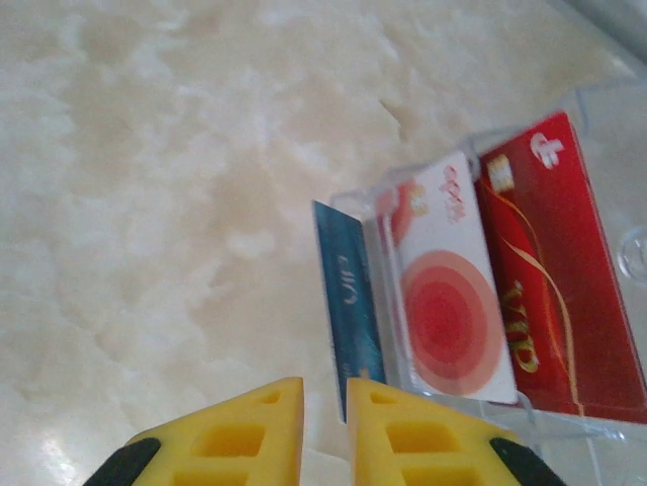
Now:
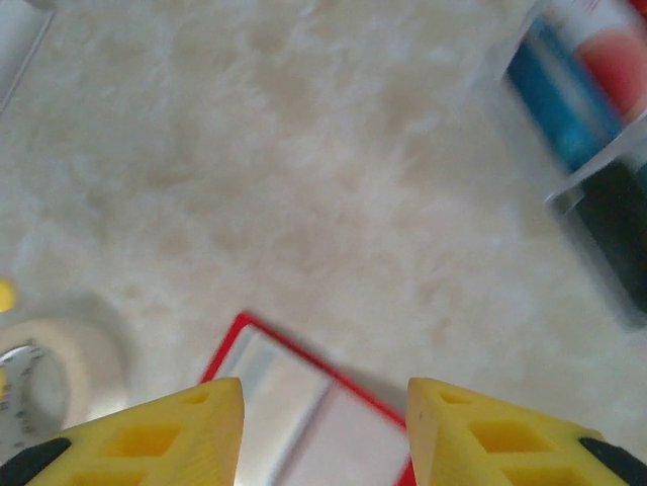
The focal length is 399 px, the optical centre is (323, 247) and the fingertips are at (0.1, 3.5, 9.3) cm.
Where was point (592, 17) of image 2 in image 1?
[450, 228]
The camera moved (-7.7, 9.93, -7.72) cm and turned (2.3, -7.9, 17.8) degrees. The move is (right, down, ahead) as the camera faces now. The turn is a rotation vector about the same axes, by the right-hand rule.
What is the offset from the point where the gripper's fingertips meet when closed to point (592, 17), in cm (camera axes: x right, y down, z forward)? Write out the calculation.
Match in image 1: (450, 228)
Lens distortion: small
Corrected for the turn = (450, 228) rotated by (-2.3, 7.9, -17.8) degrees = (502, 195)
Parallax in y = 195 - 17 = 178 px
Pixels from centre = 195 - 247 = -52 px
Depth = (focal length * move down - pixels from centre * move ahead) / parallax = (399 * 9.93 - (-52) * (-7.72)) / 178 = (3962.07 - 401.44) / 178 = 3560.63 / 178 = 20.0 cm
Right of the camera: about 13.7 cm
Down from the camera: about -11.6 cm
Offset = (right, down, depth) - fingertips = (13.7, -11.6, 20.0) - (0.1, 3.5, 9.3) = (13.6, -15.1, 10.7) cm
Between the fingers? no
